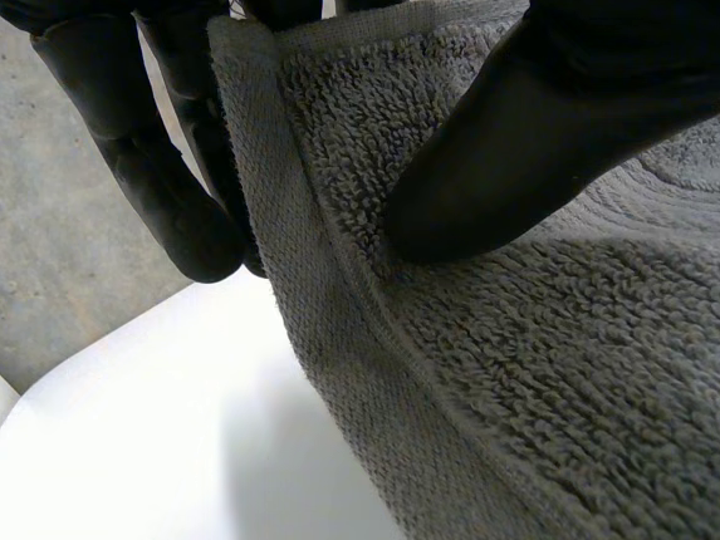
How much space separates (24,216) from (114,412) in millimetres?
228

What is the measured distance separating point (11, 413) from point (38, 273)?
12.6 centimetres

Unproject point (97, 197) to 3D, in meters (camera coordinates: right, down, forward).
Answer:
(-0.240, -0.066, 0.446)

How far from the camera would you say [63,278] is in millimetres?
453

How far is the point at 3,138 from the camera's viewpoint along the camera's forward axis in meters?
0.41

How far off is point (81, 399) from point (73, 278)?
14.4 centimetres

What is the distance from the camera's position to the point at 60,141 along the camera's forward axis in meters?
0.43

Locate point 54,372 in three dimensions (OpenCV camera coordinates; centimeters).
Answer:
(-28.1, 9.5, 44.3)

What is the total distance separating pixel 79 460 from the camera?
281 millimetres

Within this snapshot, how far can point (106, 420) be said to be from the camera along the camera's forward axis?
0.31m

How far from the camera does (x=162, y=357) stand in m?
0.36

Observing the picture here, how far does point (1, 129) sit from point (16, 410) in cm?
23.7

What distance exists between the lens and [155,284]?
0.48 meters

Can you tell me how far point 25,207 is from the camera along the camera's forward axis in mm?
430

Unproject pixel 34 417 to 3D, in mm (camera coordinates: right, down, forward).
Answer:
(-251, 114, 370)

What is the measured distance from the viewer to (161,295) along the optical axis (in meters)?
0.48
